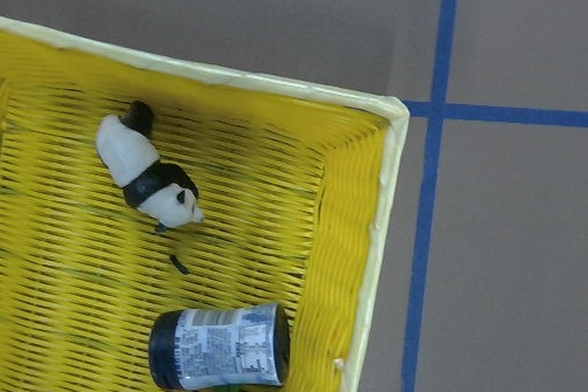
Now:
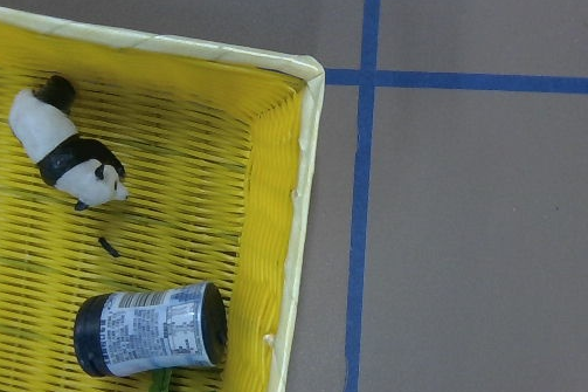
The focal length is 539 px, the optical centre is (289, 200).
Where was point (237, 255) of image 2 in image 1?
[303, 277]
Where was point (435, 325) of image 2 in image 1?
[490, 353]
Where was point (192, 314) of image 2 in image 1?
[264, 335]
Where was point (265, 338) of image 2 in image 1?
[335, 362]
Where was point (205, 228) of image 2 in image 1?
[273, 250]
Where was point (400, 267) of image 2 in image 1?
[458, 295]
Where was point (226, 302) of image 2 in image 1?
[290, 322]
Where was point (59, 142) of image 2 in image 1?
[144, 168]
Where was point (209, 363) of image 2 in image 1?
[277, 382]
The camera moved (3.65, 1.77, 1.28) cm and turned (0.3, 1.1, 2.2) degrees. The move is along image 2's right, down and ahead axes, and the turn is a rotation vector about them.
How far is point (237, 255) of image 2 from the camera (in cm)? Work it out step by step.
In image 1: (303, 277)
Lens distortion: small
Corrected for the turn = (303, 277) rotated by (-0.3, -1.1, -2.2) degrees = (296, 279)
Parallax in x = 296 - 237 = 59 px
Pixels from centre = 296 - 289 = 7 px
Depth = (focal length * move right - pixels from centre * move ahead) / parallax = (539 * 3.65 - 7 * 1.28) / 59 = (1967.35 - 8.96) / 59 = 1958.39 / 59 = 33.2 cm
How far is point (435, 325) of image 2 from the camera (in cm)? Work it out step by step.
In image 1: (490, 353)
Lens distortion: small
Corrected for the turn = (490, 353) rotated by (-0.3, -1.1, -2.2) degrees = (484, 347)
Parallax in x = 484 - 435 = 49 px
Pixels from centre = 484 - 289 = 195 px
Depth = (focal length * move right - pixels from centre * move ahead) / parallax = (539 * 3.65 - 195 * 1.28) / 49 = (1967.35 - 249.6) / 49 = 1717.75 / 49 = 35.1 cm
